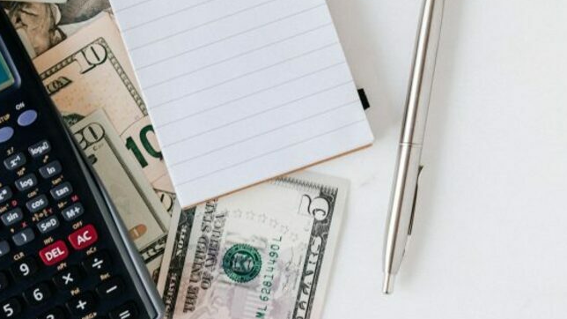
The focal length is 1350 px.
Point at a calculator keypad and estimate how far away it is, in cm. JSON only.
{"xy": [19, 253], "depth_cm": 52.6}
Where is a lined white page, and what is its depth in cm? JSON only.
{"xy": [230, 36], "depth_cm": 54.2}
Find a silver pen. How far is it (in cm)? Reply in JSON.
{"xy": [414, 122], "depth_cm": 54.1}
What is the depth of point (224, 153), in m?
0.544
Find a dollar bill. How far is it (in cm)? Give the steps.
Location: (105, 89)
Endpoints: (67, 39), (174, 199)
Apparent size = sqrt((174 - 67)^2 + (199 - 39)^2) = 192 px
True size: about 7.9 cm
Distance = focal length * true size / apparent size = 1350 * 7.9 / 192 = 55.5 cm
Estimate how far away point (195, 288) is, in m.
0.558
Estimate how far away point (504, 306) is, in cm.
55.9
